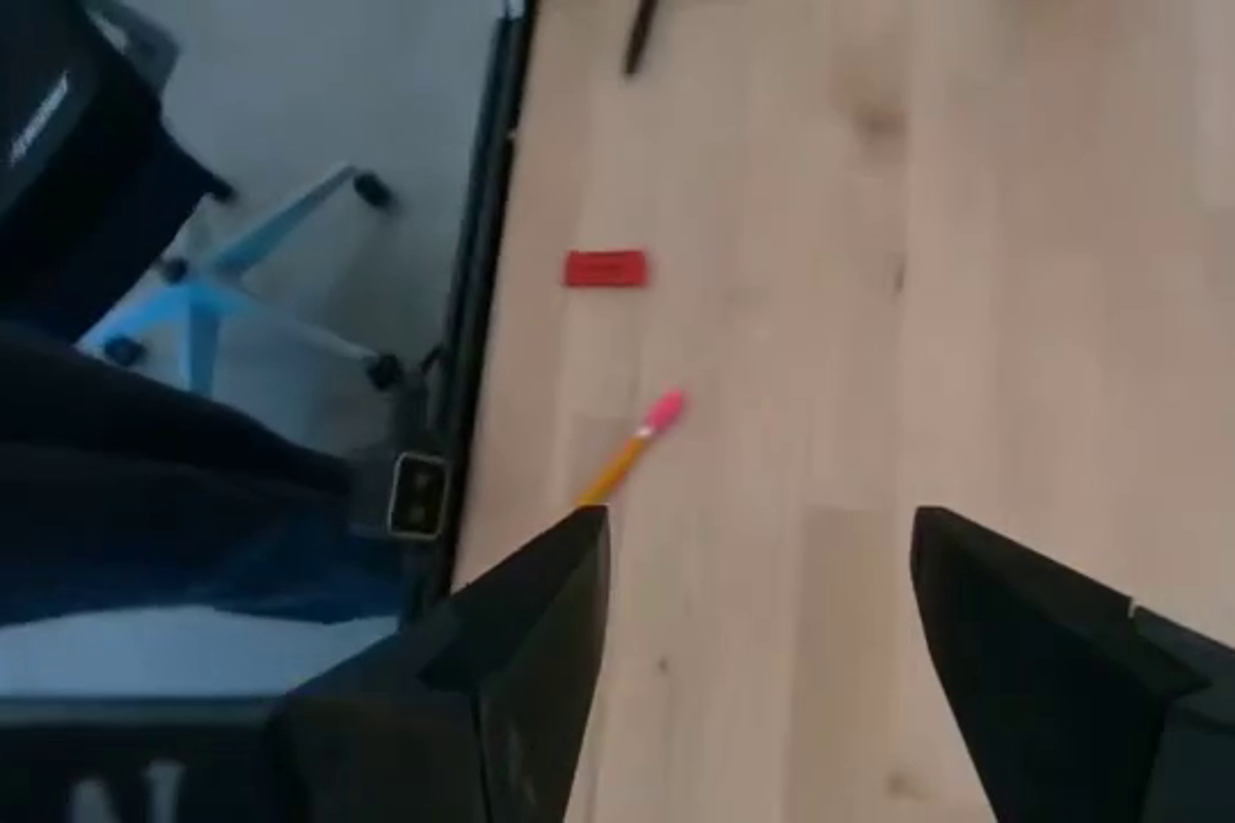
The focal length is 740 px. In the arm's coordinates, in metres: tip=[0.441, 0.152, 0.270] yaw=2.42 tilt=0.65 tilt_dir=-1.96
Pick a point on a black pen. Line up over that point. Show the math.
Black pen: pixel (639, 35)
Where the gripper would land: (841, 579)
Gap right in the image ≈ -0.107 m
Gap up in the image ≈ 0.327 m
Image right, in the arm's axes = (cos(yaw), sin(yaw)) = (cos(2.42), sin(2.42)) = (-0.751, 0.661)
Image up, in the arm's axes = (-sin(yaw), cos(yaw)) = (-0.661, -0.751)
Move = gap right × image right + gap up × image up = -0.107 × (-0.751, 0.661) + 0.327 × (-0.661, -0.751) = (-0.136, -0.316) m
Goal = tip + move = (0.441, 0.152) + (-0.136, -0.316) = (0.305, -0.164) m
Length of the move = √((-0.136)² + (-0.316)²) = 0.344 m
Lined up to begin with (within 0.02 m)? 0.344 ≥ 0.02, so no
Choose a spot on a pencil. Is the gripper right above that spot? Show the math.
Pencil: pixel (627, 458)
Where the gripper would land: (841, 579)
Gap right in the image ≈ -0.111 m
Gap up in the image ≈ 0.064 m
Image right, in the arm's axes = (cos(yaw), sin(yaw)) = (cos(2.42), sin(2.42)) = (-0.751, 0.661)
Image up, in the arm's axes = (-sin(yaw), cos(yaw)) = (-0.661, -0.751)
Move = gap right × image right + gap up × image up = -0.111 × (-0.751, 0.661) + 0.064 × (-0.661, -0.751) = (0.041, -0.121) m
Goal = tip + move = (0.441, 0.152) + (0.041, -0.121) = (0.482, 0.031) m
Length of the move = √(0.041² + (-0.121)²) = 0.128 m
Lined up (within 0.02 m)? 0.128 ≥ 0.02, so no
